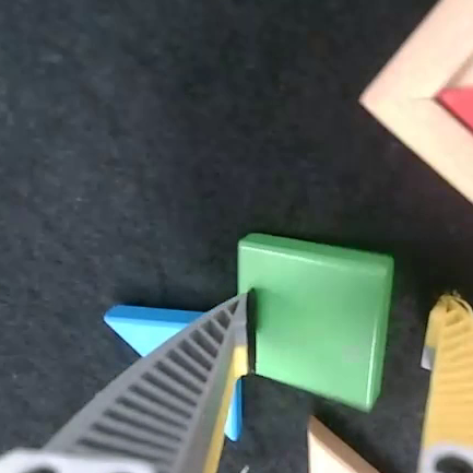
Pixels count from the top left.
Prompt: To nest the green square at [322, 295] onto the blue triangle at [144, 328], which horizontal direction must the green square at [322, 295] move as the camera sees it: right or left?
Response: Left

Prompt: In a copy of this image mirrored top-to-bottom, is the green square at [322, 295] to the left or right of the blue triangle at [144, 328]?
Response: Right

